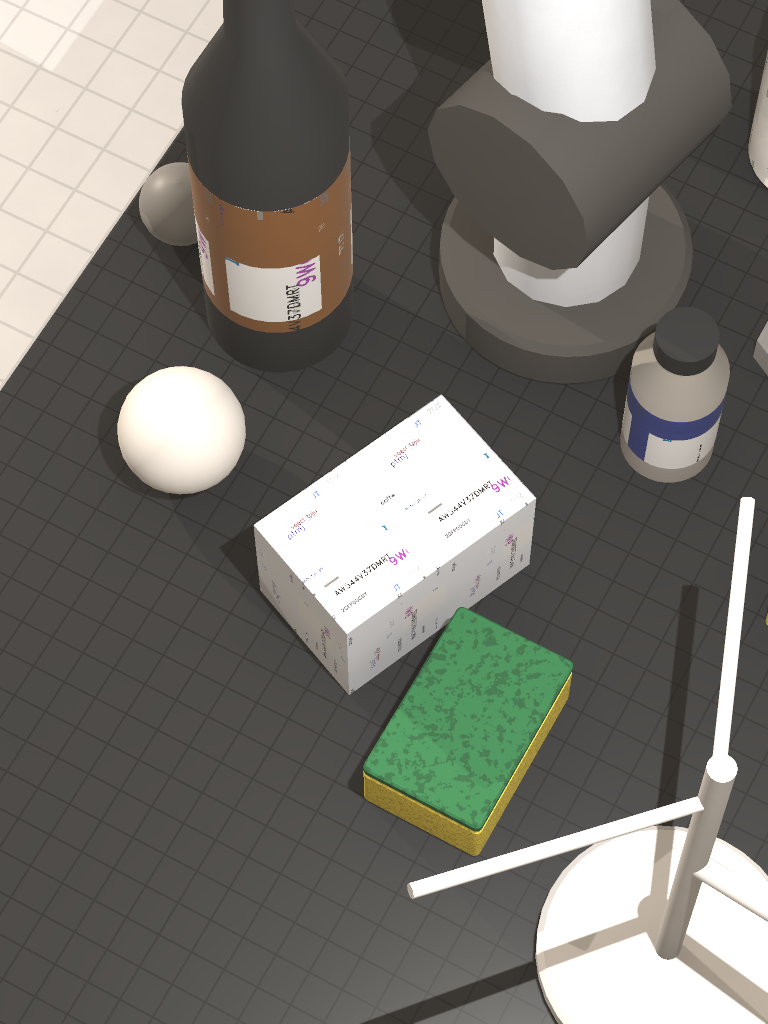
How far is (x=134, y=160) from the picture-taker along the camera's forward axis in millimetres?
2298

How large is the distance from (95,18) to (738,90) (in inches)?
40.82

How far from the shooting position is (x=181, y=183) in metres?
1.374

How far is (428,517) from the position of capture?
1.254 m

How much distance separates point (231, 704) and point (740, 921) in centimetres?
26.2

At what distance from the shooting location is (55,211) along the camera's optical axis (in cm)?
227.6

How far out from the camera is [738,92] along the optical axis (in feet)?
4.758

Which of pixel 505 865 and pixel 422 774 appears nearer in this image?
pixel 505 865

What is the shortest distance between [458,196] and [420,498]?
15.0cm

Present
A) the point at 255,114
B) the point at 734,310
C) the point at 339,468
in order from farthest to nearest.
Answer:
the point at 734,310 > the point at 339,468 > the point at 255,114

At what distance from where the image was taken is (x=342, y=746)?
50.50 inches

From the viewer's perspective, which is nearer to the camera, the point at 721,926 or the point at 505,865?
the point at 505,865

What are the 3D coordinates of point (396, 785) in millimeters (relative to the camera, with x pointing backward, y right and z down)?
(-1231, 6, 125)

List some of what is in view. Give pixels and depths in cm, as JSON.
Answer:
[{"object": "ball", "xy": [181, 430], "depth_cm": 129.2}, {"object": "box", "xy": [395, 543], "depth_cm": 124.8}]

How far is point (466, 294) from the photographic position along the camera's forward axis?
53.29 inches

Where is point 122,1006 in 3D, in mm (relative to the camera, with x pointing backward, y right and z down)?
(-1226, -119, 225)

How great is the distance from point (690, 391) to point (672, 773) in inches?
7.12

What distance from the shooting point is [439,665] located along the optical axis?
1.258m
